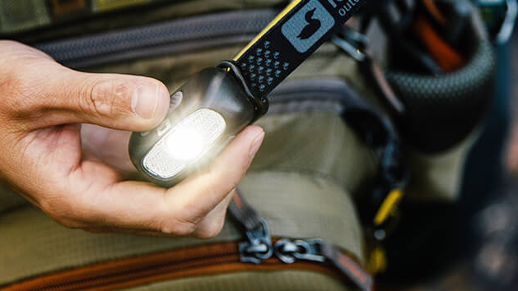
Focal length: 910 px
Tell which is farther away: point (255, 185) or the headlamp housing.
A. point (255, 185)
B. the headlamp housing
A.
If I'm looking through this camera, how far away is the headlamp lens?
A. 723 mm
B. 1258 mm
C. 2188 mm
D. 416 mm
D.
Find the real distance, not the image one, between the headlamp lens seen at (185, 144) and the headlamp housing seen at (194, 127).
10 mm.
